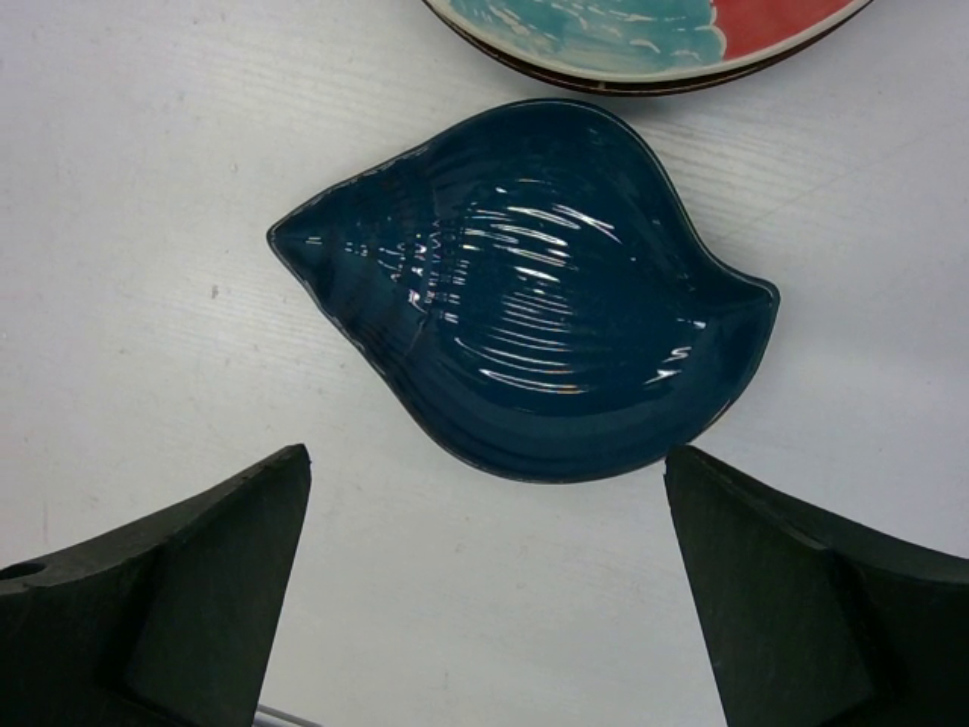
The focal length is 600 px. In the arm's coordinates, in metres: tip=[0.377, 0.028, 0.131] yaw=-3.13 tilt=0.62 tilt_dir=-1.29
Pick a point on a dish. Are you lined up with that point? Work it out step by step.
Dish: at (530, 288)
Where the gripper would land if lowered vertically: (535, 358)
Error right in the image ~ -0.003 m
Error up in the image ~ 0.029 m
Image right, in the arm's axes = (cos(yaw), sin(yaw)) = (cos(-3.13), sin(-3.13)) = (-1.000, -0.012)
Image up, in the arm's axes = (-sin(yaw), cos(yaw)) = (0.012, -1.000)
Move = error right * image right + error up * image up = -0.003 * (-1.000, -0.012) + 0.029 * (0.012, -1.000) = (0.003, -0.029) m
New position = tip + move = (0.377, 0.028) + (0.003, -0.029) = (0.380, -0.001) m
Length of the move = sqrt(0.003**2 + (-0.029)**2) = 0.029 m
Lined up (within 0.02 m)? 0.029 >= 0.02, so no
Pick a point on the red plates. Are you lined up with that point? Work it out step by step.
Red plates: at (651, 38)
Where the gripper would land if lowered vertically: (535, 358)
Error right in the image ~ 0.040 m
Error up in the image ~ 0.116 m
Image right, in the arm's axes = (cos(yaw), sin(yaw)) = (cos(-3.13), sin(-3.13)) = (-1.000, -0.012)
Image up, in the arm's axes = (-sin(yaw), cos(yaw)) = (0.012, -1.000)
Move = error right * image right + error up * image up = 0.040 * (-1.000, -0.012) + 0.116 * (0.012, -1.000) = (-0.039, -0.116) m
New position = tip + move = (0.377, 0.028) + (-0.039, -0.116) = (0.338, -0.088) m
Length of the move = sqrt((-0.039)**2 + (-0.116)**2) = 0.122 m
Lined up (within 0.02 m)? 0.122 >= 0.02, so no
